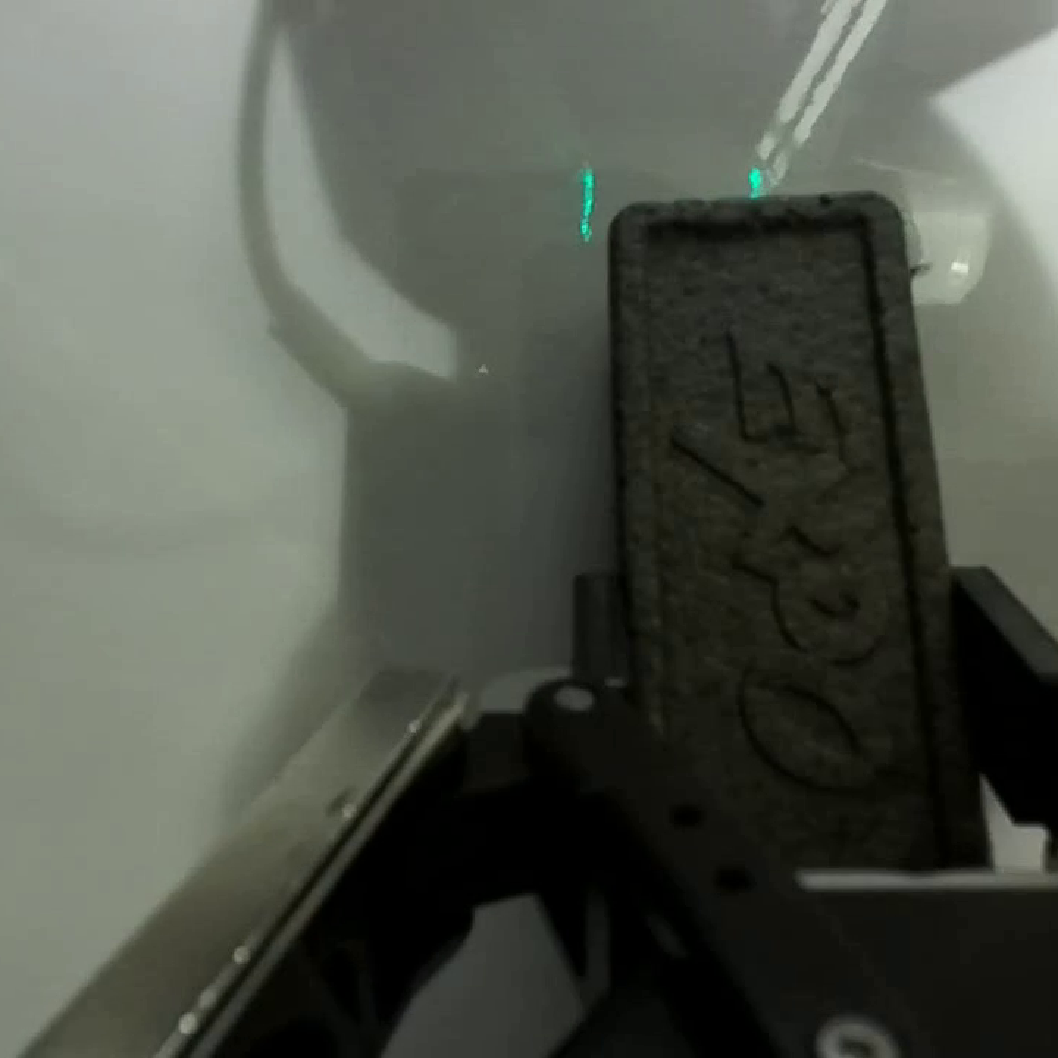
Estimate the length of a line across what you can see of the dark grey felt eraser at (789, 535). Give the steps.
Actual size ≈ 4.8 cm
Edge pixels: (617, 558), (940, 515)
Apparent size = √((940 − 617)² + (558 − 515)²) = 326 px
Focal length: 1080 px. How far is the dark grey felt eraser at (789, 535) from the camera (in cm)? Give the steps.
Distance from the camera = focal length × actual size ÷ apparent size = 1080 × 4.8 ÷ 326 = 15.9 cm
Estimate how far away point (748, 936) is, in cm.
7.8
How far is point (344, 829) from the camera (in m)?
0.098
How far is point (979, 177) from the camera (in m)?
0.220
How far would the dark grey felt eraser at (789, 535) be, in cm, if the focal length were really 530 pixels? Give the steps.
Distance from the camera = focal length × actual size ÷ apparent size = 530 × 4.8 ÷ 326 = 7.8 cm
